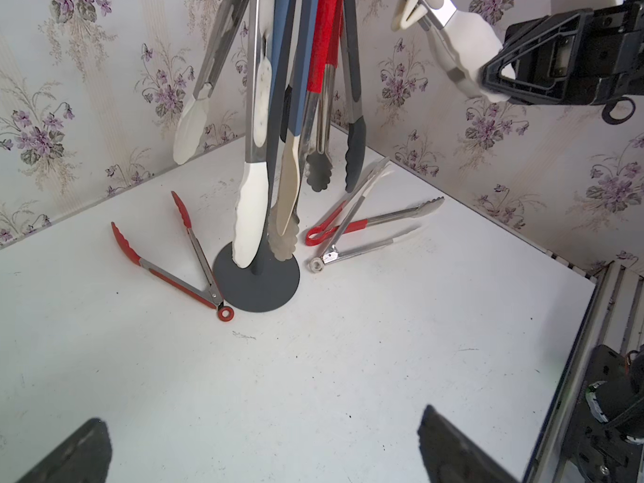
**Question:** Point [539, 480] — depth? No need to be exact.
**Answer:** around 42cm

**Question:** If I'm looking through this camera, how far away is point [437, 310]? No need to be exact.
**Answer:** around 54cm

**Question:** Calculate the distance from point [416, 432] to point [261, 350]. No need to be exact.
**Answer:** around 21cm

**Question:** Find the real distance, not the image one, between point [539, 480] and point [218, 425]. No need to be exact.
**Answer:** around 38cm

